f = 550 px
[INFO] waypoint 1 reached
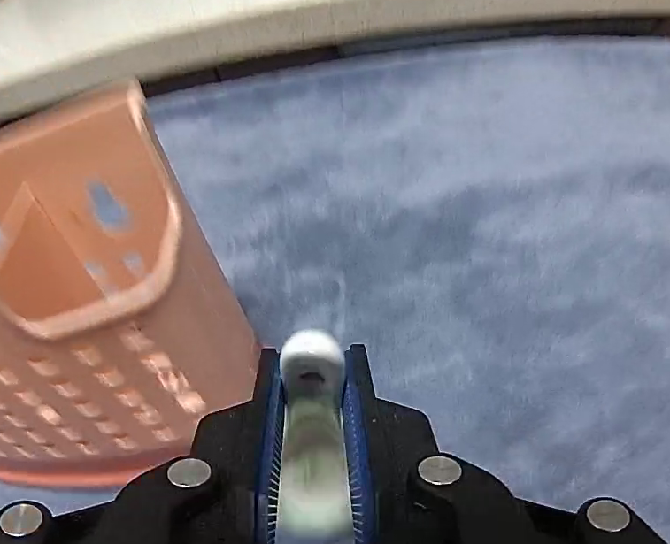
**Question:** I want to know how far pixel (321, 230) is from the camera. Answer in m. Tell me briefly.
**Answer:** Looks like 0.30 metres.

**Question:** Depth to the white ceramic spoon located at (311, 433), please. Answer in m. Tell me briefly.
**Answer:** Around 0.12 metres.

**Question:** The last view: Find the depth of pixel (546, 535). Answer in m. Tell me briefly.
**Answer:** 0.07 metres, roughly.

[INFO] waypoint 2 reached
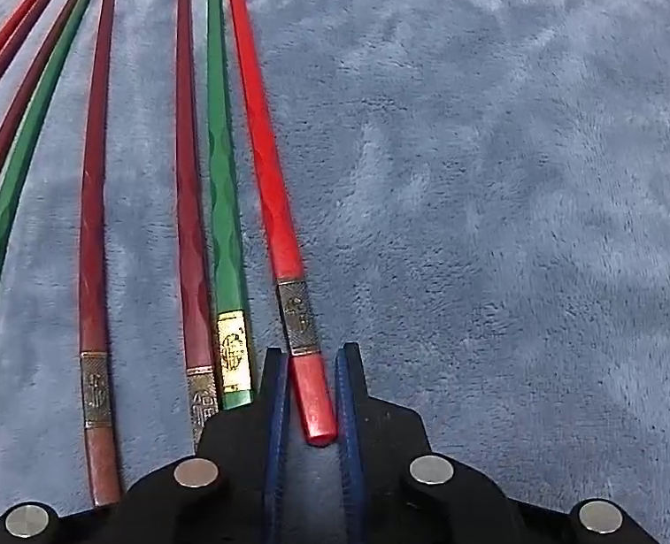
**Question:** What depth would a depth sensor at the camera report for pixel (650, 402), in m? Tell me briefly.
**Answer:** 0.11 metres from the camera.

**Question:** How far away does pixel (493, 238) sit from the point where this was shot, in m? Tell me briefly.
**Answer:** Around 0.13 metres.

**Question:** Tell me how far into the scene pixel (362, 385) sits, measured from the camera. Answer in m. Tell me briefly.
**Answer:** 0.11 metres.

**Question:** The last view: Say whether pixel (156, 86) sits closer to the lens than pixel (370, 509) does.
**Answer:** No

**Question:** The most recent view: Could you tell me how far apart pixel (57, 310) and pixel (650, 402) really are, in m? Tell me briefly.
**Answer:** 0.16 metres

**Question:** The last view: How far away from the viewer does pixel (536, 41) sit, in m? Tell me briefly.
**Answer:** 0.16 metres.

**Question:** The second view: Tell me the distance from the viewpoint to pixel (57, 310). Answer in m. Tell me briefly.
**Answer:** Roughly 0.14 metres from the viewpoint.

